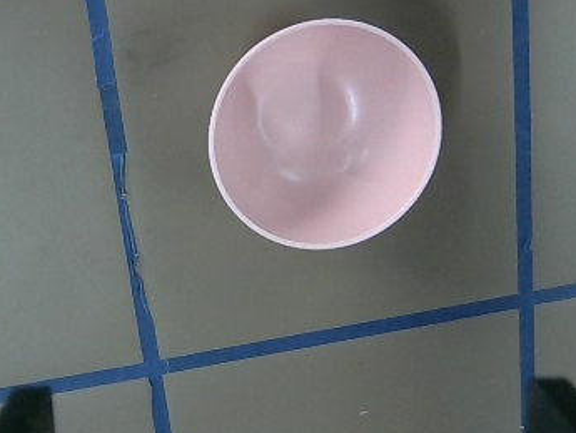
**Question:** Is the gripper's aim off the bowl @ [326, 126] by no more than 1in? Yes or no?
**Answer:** no

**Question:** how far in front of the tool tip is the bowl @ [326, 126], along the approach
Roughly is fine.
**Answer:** The bowl @ [326, 126] is 28cm ahead.

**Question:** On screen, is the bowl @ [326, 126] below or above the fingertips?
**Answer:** In the frame, the bowl @ [326, 126] is above the fingertips.

